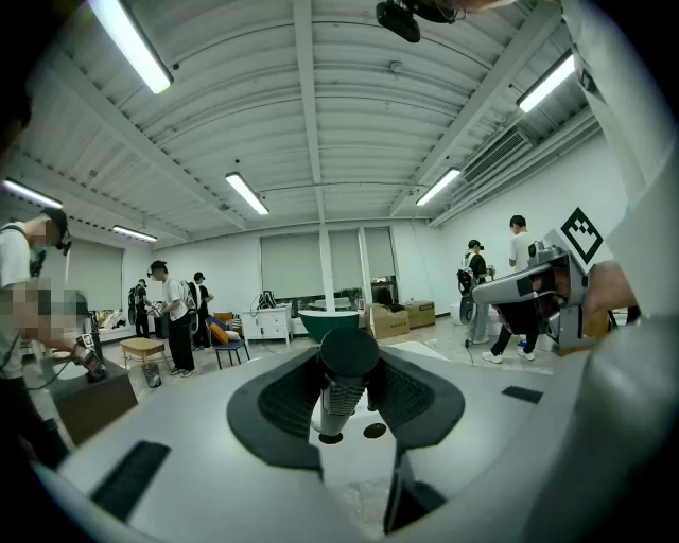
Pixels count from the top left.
Question: What is the distance between the camera and the spot at (283, 308)?
Answer: It's about 3.04 meters away.

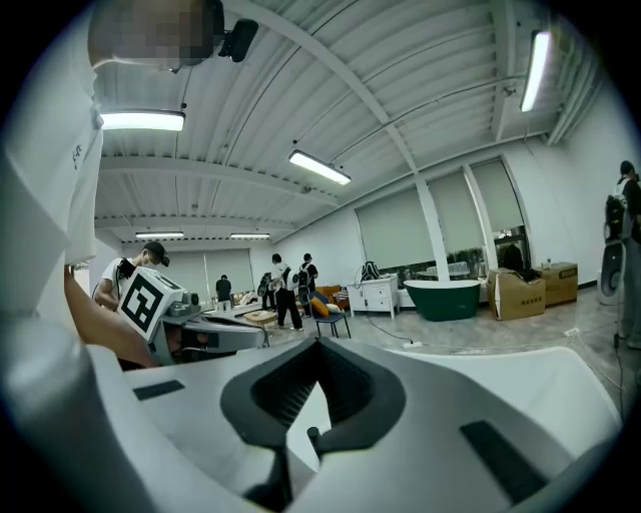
Question: What is the distance between the camera and the spot at (441, 251)?
Answer: It's about 2.31 meters away.

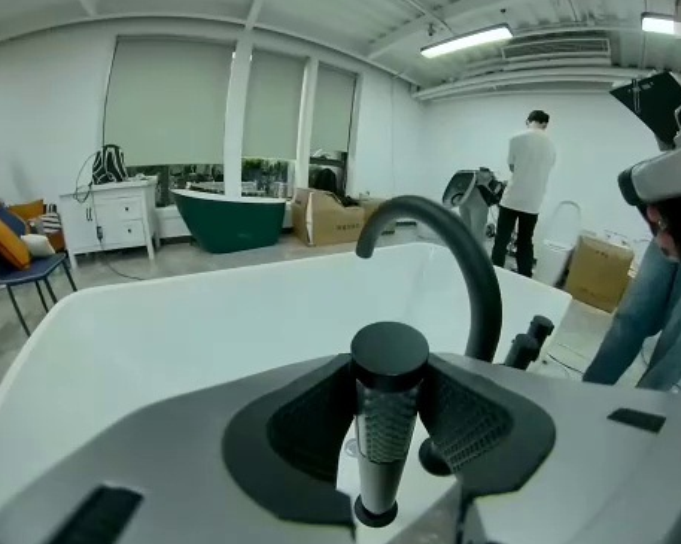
Question: What is the distance between the camera and the spot at (419, 234)?
Answer: It's about 3.38 meters away.

